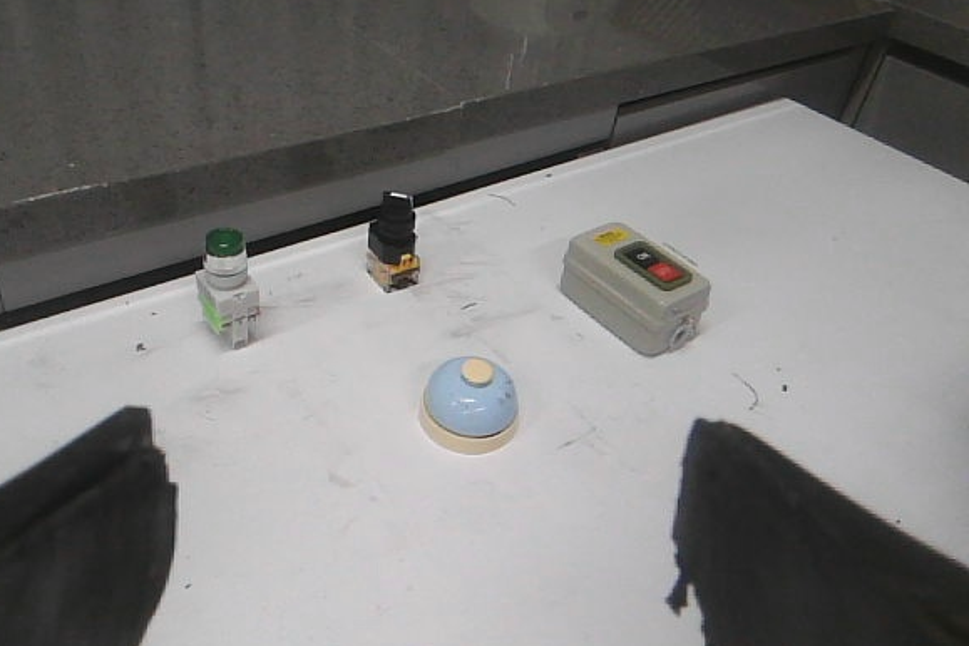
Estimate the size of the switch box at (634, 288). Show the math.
Actual size ≈ 11.3 cm
Opposite edges: (569, 243), (696, 332)
Size in pixels = √((696 - 569)² + (332 - 243)²) = 155 px
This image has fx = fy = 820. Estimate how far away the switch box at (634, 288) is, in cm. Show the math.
Distance = focal length × actual size / size in pixels = 820 × 11.3 / 155 = 59.8 cm
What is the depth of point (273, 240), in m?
0.657
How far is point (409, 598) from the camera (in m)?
0.425
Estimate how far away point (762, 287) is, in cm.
67.9
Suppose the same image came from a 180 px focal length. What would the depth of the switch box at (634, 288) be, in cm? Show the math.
Distance = focal length × actual size / size in pixels = 180 × 11.3 / 155 = 13.1 cm
